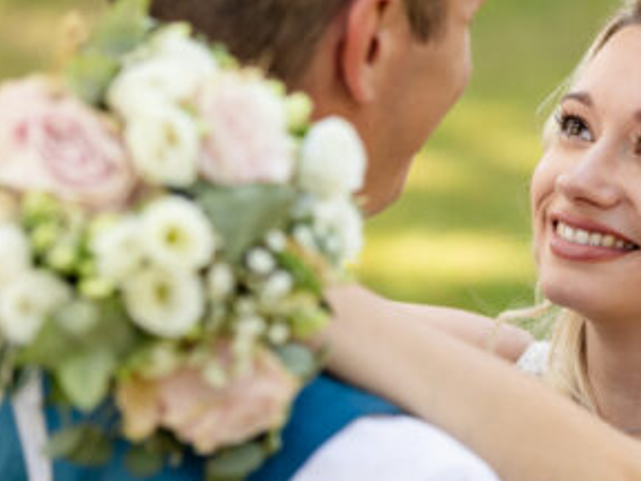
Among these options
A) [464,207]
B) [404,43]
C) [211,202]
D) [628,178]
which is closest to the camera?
[211,202]

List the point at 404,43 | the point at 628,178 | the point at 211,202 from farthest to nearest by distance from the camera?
the point at 628,178 > the point at 404,43 > the point at 211,202

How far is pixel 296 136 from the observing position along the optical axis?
217 centimetres

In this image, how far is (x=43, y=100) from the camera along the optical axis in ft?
6.91

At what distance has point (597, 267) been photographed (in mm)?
3517

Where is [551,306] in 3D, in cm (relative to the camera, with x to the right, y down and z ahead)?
(49, 14, 410)

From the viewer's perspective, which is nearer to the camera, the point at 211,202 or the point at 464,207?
the point at 211,202

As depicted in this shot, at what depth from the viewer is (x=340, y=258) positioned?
2149mm

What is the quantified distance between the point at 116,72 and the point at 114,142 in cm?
10

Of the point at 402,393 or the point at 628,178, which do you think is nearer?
the point at 402,393

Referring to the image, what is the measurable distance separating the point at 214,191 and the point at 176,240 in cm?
8

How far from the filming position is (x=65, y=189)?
2042 mm

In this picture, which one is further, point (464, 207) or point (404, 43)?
point (464, 207)

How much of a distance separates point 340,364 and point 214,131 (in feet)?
1.25

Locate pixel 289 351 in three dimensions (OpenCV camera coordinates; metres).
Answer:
(-0.03, 0.12, 2.13)

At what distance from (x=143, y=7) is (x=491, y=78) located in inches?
420

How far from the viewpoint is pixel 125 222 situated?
2023 millimetres

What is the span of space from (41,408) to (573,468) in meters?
0.66

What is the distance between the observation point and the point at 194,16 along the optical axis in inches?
93.6

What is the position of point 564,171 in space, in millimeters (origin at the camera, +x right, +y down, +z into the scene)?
(453, -127, 3567)

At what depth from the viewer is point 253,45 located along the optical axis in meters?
2.39

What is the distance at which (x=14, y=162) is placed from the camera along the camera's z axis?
2.07 meters

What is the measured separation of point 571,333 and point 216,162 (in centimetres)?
190
